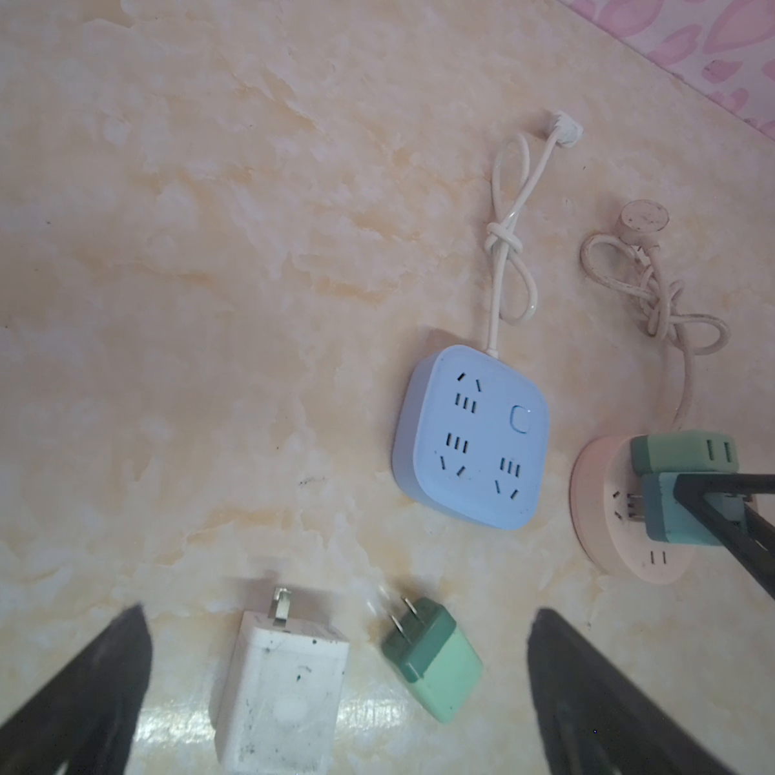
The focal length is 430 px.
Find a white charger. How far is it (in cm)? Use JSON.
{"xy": [281, 685], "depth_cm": 20.7}
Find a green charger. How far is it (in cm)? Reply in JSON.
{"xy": [436, 657], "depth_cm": 24.2}
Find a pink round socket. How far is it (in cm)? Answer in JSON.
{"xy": [604, 537], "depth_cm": 30.2}
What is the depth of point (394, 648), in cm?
24.9
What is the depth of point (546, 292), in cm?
35.9
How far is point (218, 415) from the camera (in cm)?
24.8
